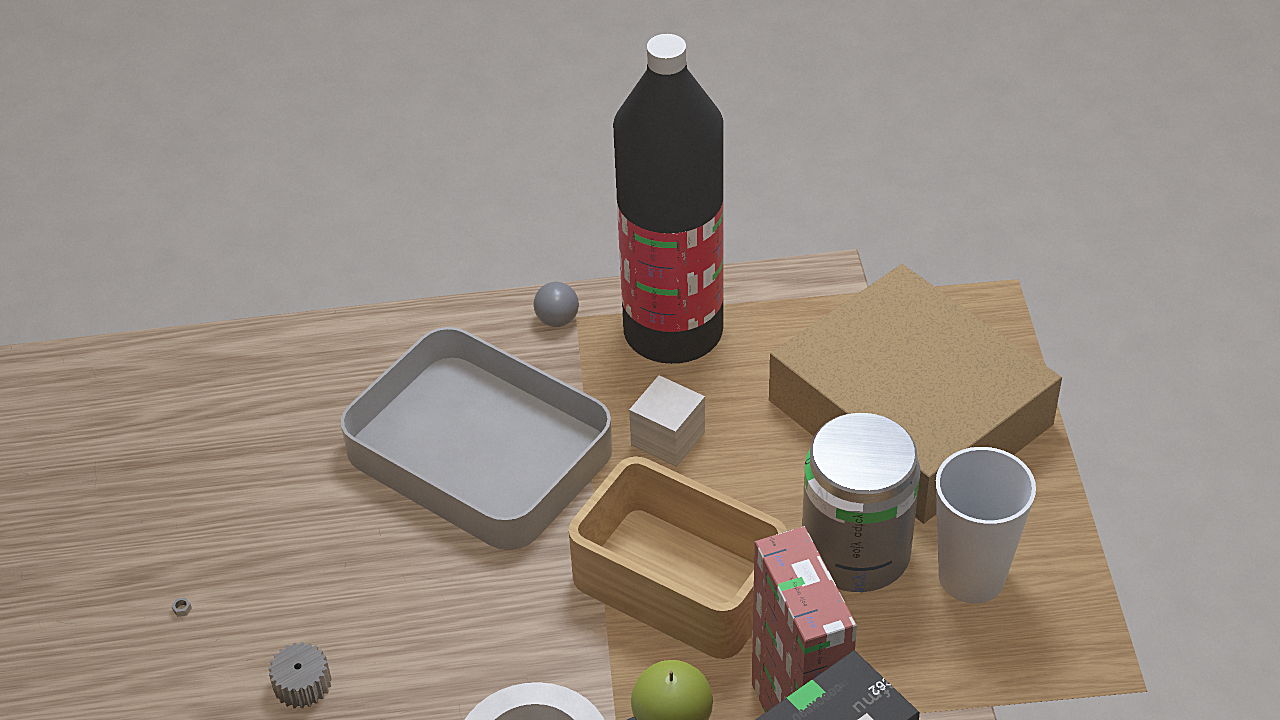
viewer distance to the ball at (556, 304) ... 1.75 metres
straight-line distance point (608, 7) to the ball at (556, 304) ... 1.60 metres
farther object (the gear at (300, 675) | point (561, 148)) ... point (561, 148)
